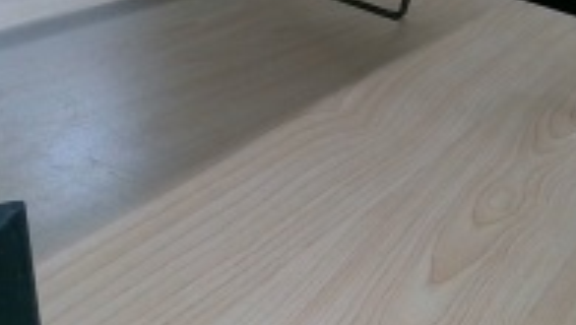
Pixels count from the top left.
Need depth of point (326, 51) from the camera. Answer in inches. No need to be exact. 22 in
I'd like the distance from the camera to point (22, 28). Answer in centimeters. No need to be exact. 52 cm
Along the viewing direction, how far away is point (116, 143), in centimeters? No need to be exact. 39 cm
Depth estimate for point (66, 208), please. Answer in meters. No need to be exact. 0.33 m
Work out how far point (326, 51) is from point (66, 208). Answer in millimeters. 292 mm
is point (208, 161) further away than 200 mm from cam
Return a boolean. True
